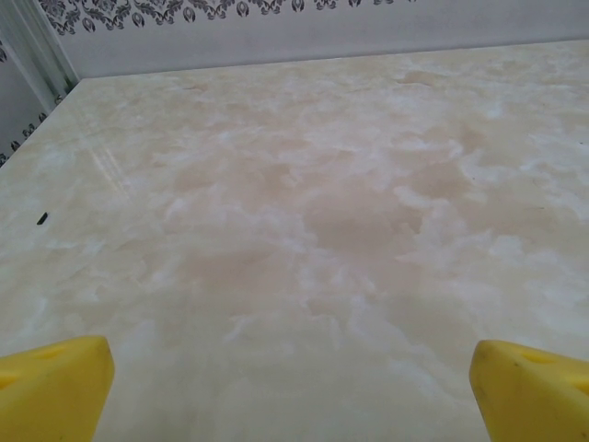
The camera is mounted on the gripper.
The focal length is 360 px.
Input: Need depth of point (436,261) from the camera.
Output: 7.8 in
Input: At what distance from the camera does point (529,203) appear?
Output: 8.5 in
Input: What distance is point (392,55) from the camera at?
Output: 14.5 in
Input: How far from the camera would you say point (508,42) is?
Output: 15.3 in
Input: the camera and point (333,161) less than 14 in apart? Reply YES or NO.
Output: YES
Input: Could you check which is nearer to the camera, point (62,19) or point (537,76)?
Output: Point (537,76)
